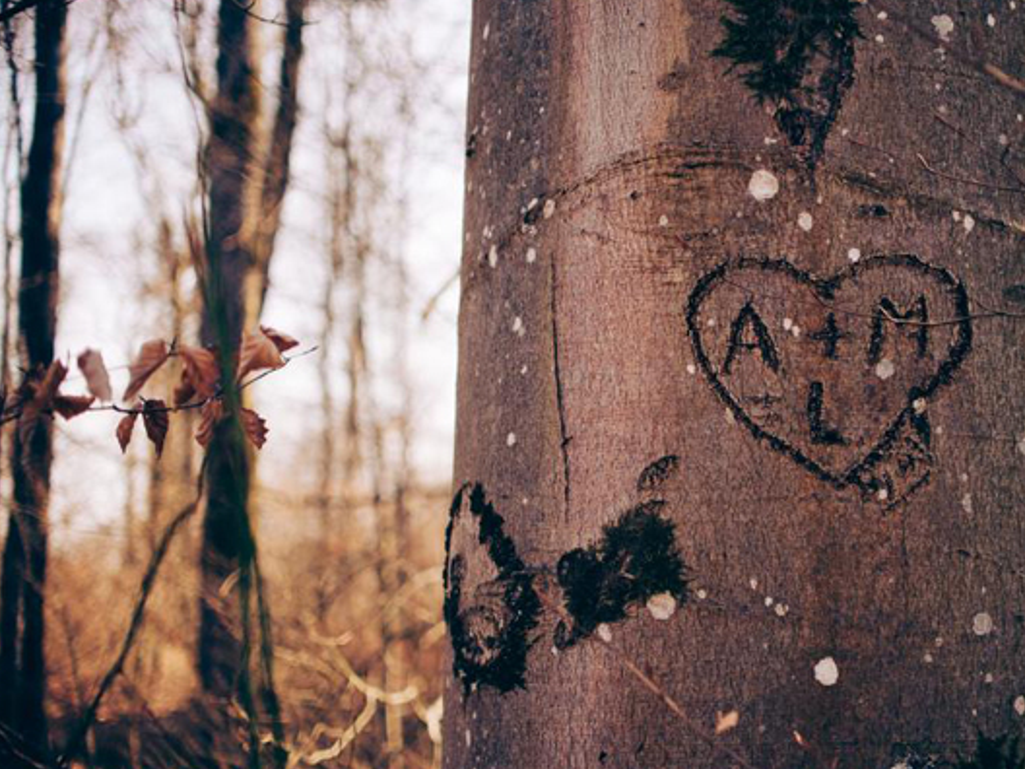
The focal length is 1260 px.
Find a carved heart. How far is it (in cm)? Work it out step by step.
Position in the image: (835, 362)
Opposite edges: (688, 307), (932, 397)
Size in the image = √((932 − 688)² + (397 − 307)²) = 260 px
Real size ≈ 16.1 cm
Depth = focal length × real size ÷ size in the image = 1260 × 16.1 ÷ 260 = 78.0 cm
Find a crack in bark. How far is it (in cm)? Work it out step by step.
Position in the image: (560, 391)
Opposite edges: (550, 259), (567, 521)
Size in the image = √((567 − 550)² + (521 − 259)²) = 263 px
Real size ≈ 16.9 cm
Depth = focal length × real size ÷ size in the image = 1260 × 16.9 ÷ 263 = 81.0 cm
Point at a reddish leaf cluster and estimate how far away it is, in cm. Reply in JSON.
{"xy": [144, 408], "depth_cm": 103.9}
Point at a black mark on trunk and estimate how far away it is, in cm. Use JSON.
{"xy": [794, 45], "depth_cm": 81.2}
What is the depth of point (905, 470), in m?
0.77
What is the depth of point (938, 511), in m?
0.76
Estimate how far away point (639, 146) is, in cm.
81.3
